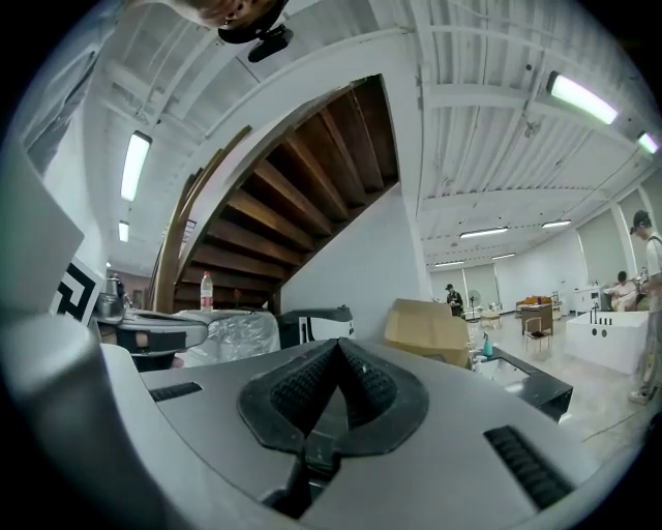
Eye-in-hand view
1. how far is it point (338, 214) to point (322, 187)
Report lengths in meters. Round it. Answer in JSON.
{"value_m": 0.5}
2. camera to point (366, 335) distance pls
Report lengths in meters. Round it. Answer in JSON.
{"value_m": 1.6}
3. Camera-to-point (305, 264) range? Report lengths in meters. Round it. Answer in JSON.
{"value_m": 1.9}
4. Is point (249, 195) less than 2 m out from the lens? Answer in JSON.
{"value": true}
